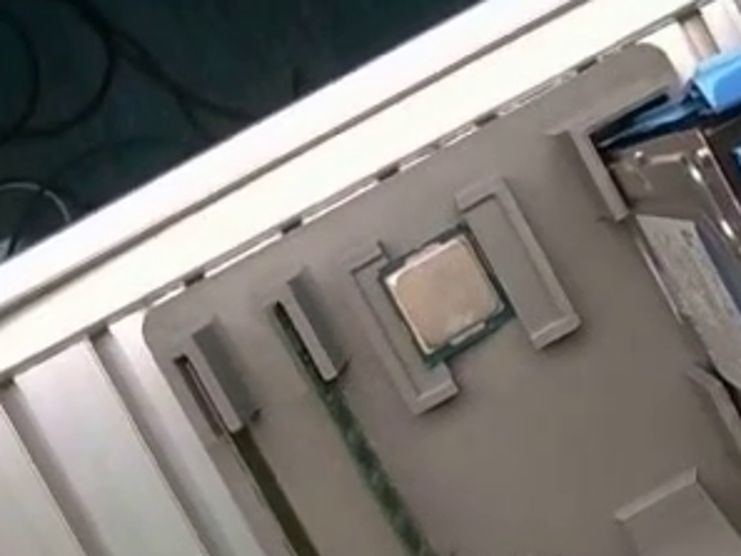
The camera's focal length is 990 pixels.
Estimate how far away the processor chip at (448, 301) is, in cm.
34.6
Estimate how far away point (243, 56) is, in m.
1.183
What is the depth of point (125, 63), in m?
1.187
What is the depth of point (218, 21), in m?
1.182
